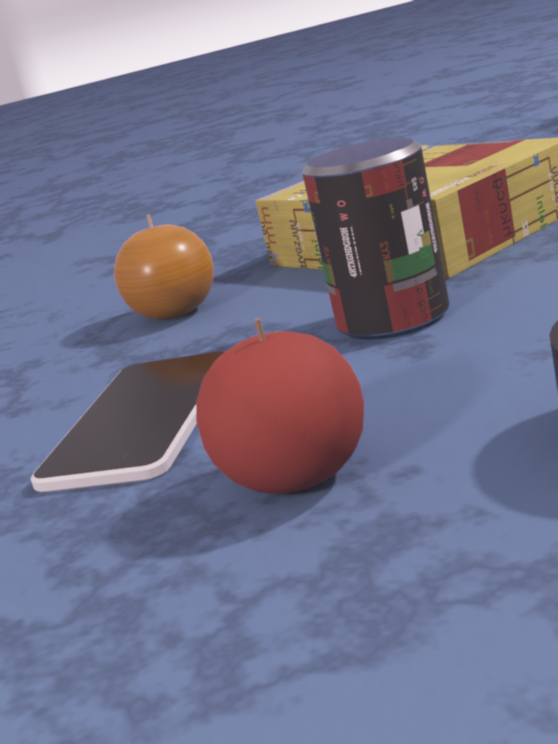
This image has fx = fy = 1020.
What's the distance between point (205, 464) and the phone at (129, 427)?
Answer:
68 mm
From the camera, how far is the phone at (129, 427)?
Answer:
565 mm
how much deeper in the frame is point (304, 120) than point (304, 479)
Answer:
1246 mm
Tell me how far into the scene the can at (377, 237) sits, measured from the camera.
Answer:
600 mm
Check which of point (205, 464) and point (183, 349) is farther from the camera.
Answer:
point (183, 349)
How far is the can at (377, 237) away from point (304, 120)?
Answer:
1140 mm
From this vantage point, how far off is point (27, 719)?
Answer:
354 mm
